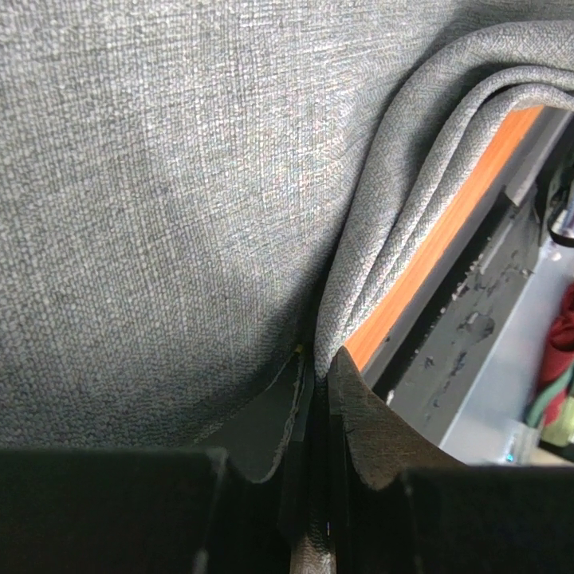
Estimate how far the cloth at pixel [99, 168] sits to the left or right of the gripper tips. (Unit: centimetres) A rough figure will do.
Left: 3 centimeters
